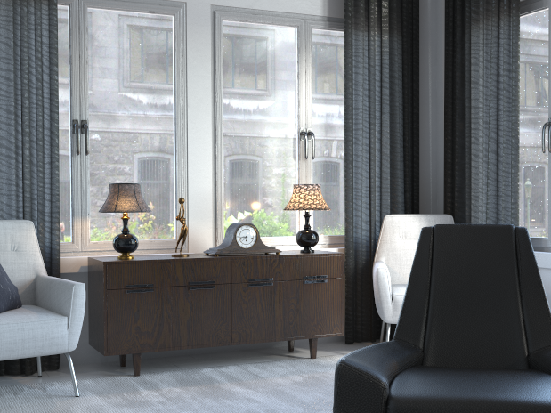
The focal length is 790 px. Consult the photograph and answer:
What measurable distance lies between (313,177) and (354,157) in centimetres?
29

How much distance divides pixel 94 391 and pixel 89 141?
1.45 m

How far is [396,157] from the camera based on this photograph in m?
5.11

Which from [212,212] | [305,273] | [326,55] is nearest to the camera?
[305,273]

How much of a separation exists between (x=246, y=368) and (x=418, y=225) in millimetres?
1475

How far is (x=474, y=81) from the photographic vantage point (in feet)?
16.2

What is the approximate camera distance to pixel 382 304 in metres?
4.48

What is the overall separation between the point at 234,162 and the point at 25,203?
1.31 metres

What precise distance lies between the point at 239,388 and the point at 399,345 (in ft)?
4.43

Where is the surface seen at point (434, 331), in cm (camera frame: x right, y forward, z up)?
(55, 271, -43)

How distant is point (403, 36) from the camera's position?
5163 millimetres

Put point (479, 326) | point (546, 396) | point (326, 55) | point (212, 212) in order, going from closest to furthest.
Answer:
point (546, 396) < point (479, 326) < point (212, 212) < point (326, 55)

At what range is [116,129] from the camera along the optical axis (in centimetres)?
451

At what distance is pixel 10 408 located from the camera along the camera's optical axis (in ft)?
11.2

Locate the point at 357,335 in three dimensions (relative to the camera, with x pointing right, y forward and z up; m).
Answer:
(0.52, 5.02, -0.82)

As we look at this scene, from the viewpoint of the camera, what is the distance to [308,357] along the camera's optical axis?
15.1 ft

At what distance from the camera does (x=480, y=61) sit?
4860 mm

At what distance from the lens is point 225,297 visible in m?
4.24

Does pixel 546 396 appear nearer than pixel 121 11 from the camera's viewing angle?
Yes

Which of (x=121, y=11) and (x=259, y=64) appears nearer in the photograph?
(x=121, y=11)

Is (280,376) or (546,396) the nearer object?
(546,396)

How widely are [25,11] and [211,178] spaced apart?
55.1 inches

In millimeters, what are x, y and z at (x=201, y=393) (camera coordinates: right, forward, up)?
(-348, 3685, -881)
